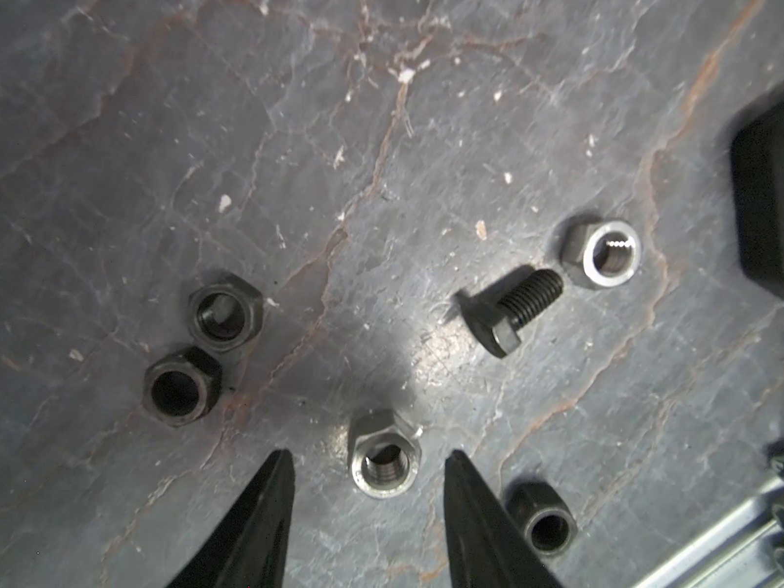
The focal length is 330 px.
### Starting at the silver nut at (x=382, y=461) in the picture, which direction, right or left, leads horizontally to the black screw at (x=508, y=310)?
Right

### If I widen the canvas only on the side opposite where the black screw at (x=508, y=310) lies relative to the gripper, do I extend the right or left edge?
Left

